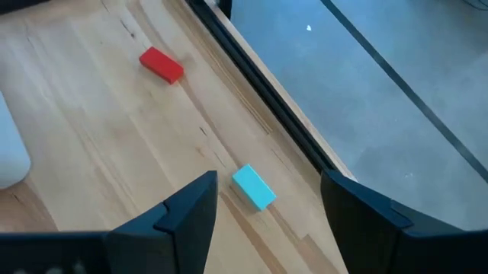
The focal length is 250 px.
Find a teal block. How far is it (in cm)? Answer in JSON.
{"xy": [253, 186], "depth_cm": 33.5}
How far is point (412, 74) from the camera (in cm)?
168.1
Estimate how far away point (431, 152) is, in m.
1.49
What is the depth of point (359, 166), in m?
1.37
